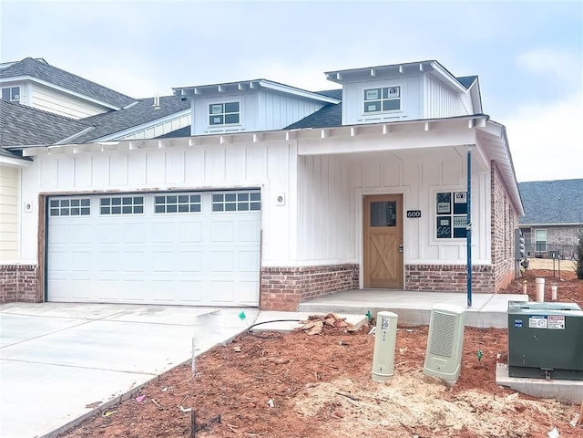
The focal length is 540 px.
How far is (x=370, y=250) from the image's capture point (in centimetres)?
1248

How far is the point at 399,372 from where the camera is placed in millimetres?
5547

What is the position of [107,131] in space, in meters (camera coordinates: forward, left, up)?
(15.35, 5.25, 2.48)

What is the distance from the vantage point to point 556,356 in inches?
201

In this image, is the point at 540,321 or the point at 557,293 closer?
the point at 540,321

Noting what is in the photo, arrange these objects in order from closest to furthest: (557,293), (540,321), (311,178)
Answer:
(540,321) < (311,178) < (557,293)

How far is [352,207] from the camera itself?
1241 centimetres

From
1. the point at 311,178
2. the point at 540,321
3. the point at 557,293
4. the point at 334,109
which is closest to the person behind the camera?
the point at 540,321

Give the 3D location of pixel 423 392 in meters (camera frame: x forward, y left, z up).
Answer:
(5.01, -1.22, -1.61)

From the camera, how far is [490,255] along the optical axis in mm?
11133

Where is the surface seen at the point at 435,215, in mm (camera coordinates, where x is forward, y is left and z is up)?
(11742, -3143, 69)

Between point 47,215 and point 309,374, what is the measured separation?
7978mm

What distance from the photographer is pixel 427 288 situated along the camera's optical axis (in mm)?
11672

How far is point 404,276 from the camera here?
11.9 metres

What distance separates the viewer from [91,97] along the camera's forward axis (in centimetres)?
1877

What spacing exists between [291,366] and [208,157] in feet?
17.4

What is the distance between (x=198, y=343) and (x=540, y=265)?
2442cm

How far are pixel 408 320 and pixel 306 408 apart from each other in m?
4.18

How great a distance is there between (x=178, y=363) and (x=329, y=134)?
16.1ft

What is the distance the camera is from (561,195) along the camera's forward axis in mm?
37375

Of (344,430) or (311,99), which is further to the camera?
(311,99)

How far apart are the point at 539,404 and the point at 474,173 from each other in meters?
7.34

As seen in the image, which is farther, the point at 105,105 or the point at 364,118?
the point at 105,105
